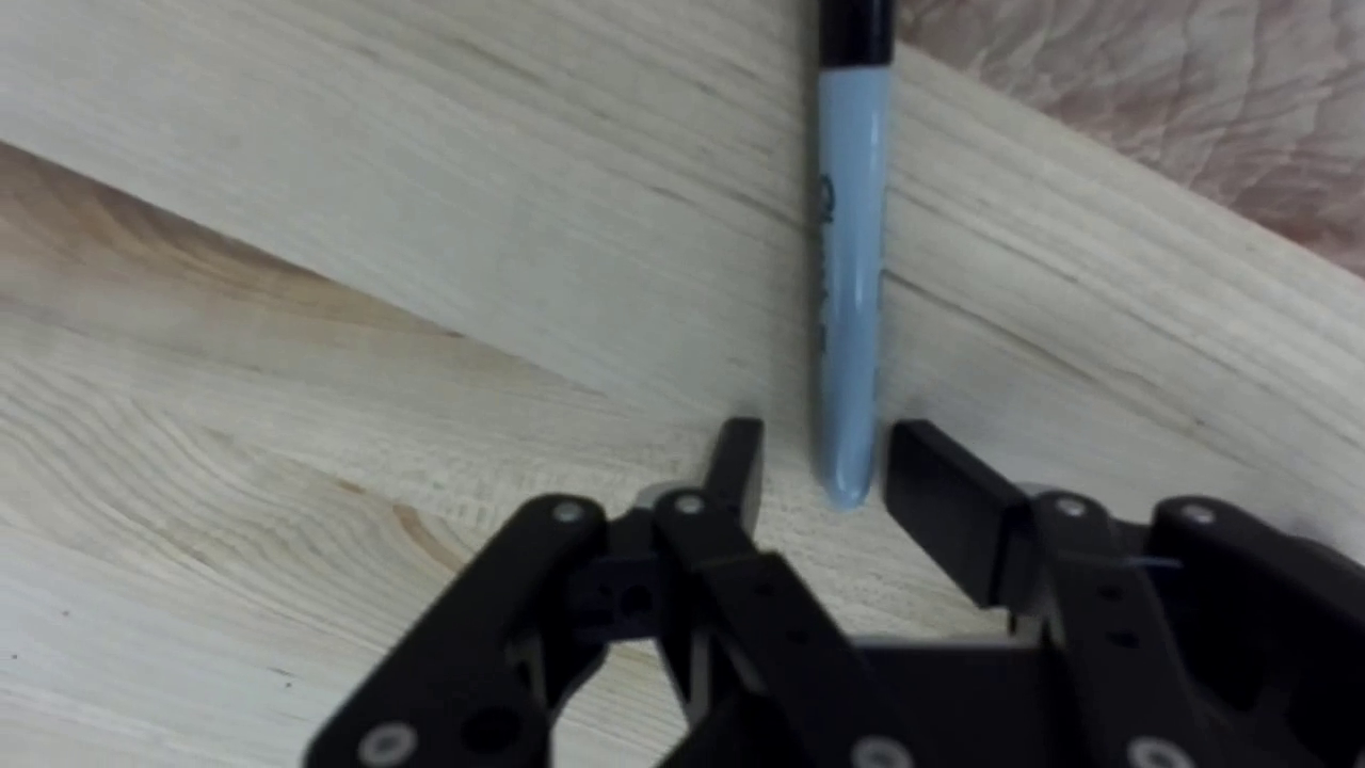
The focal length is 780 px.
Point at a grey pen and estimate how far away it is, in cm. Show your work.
Position in the image: (851, 268)
Opposite edges: (821, 252), (881, 254)
Size in the image = sqrt((881 - 821)^2 + (254 - 252)^2) = 60 px
Actual size ≈ 1.1 cm
Distance = focal length * actual size / size in the image = 780 * 1.1 / 60 = 14.3 cm
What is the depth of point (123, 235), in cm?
15.3
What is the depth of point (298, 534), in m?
0.175
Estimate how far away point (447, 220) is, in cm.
15.2
